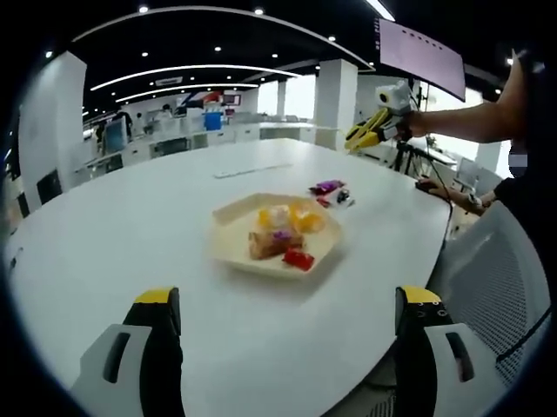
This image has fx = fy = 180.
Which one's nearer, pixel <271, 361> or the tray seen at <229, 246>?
That would be pixel <271, 361>.
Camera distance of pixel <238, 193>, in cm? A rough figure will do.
Maybe 45 centimeters.
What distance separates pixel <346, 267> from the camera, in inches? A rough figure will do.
Estimated at 10 inches.
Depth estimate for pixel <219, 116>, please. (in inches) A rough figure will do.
86 inches.
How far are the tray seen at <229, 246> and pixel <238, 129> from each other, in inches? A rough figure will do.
Roughly 97 inches in a straight line.
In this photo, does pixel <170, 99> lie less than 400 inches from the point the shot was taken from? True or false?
True.
